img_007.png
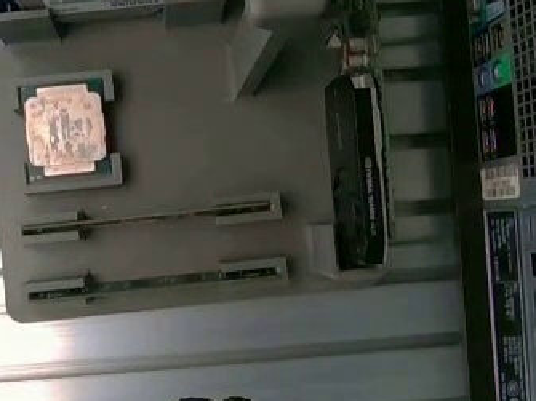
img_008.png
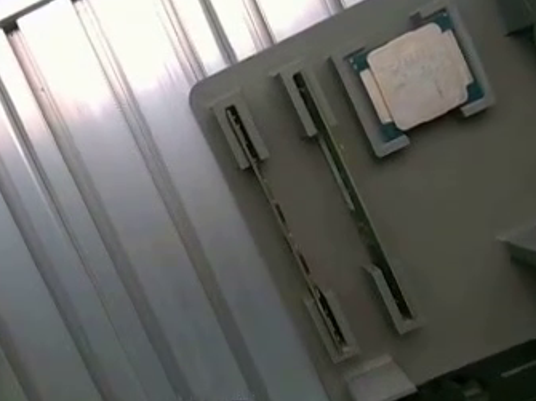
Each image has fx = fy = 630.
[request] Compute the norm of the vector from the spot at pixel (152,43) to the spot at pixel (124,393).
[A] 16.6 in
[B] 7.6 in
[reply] B
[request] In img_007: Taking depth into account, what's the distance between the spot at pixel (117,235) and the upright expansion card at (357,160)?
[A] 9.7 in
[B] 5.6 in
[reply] B
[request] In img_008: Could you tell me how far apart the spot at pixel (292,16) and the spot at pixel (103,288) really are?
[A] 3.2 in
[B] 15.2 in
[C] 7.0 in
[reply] C
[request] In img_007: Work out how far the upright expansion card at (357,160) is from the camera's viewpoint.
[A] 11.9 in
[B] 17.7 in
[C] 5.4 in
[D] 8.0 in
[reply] A
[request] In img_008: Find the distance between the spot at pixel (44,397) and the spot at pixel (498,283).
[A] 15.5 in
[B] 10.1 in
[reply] B
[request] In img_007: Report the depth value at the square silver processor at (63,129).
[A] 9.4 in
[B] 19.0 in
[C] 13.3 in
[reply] C
